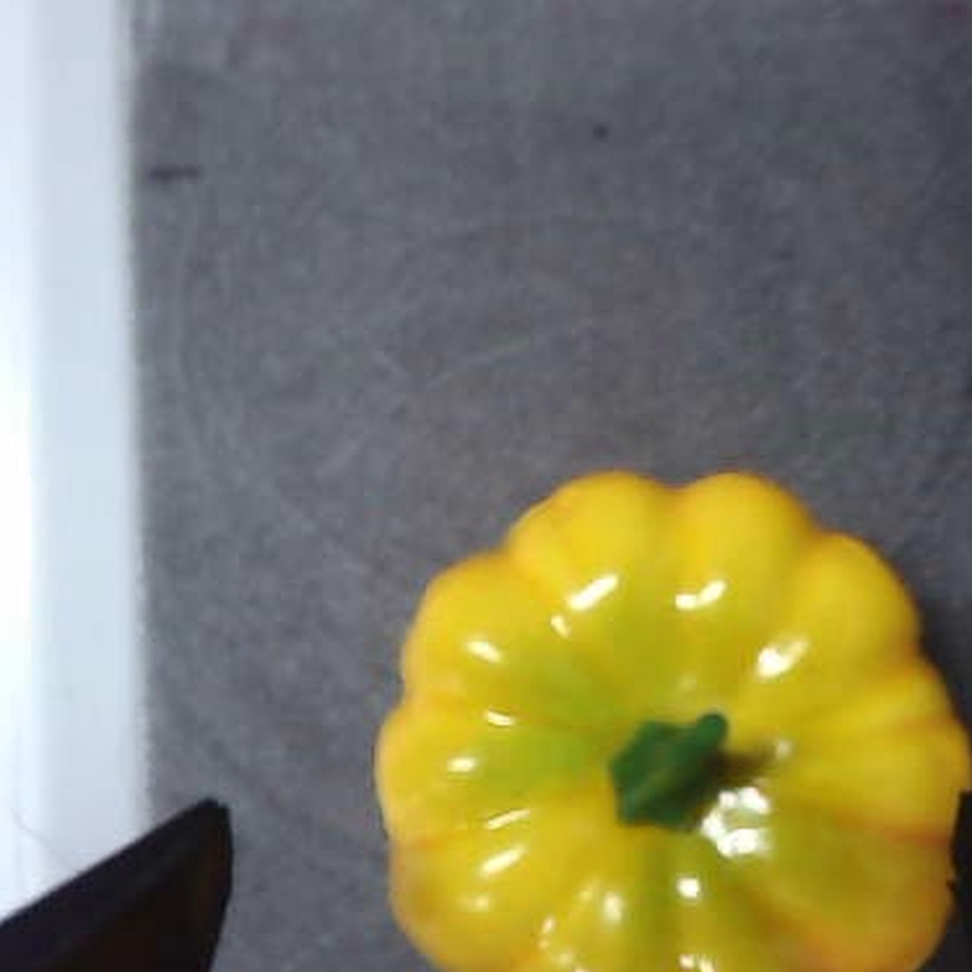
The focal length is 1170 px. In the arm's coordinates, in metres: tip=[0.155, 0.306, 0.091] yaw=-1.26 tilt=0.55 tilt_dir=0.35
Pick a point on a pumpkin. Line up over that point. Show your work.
Pumpkin: pixel (780, 690)
Spot straight below the gripper: (602, 828)
Error right in the image: about 0.021 m
Error up in the image: about 0.017 m
Image right, in the arm's axes = (cos(yaw), sin(yaw)) = (cos(-1.26), sin(-1.26)) = (0.306, -0.952)
Image up, in the arm's axes = (-sin(yaw), cos(yaw)) = (0.952, 0.306)
Move = error right * image right + error up * image up = 0.021 * (0.306, -0.952) + 0.017 * (0.952, 0.306) = (0.023, -0.015) m
New position = tip + move = (0.155, 0.306) + (0.023, -0.015) = (0.178, 0.291) m
Length of the move = sqrt(0.023^2 + (-0.015)^2) = 0.027 m
Lined up before moving (within 0.02 m)? 0.027 >= 0.02, so no
